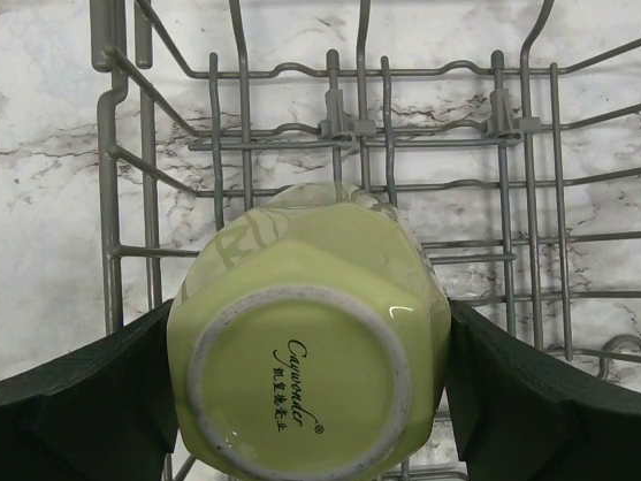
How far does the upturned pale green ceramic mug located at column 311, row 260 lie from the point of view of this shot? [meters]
The depth is 0.100 meters.
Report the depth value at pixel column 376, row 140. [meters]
0.230 meters from the camera.
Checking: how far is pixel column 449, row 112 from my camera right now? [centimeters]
23.3 centimeters, roughly.
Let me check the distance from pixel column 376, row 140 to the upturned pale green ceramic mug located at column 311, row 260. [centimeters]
Around 14.5 centimeters.
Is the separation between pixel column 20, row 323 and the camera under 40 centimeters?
yes
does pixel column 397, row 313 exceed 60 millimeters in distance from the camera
yes
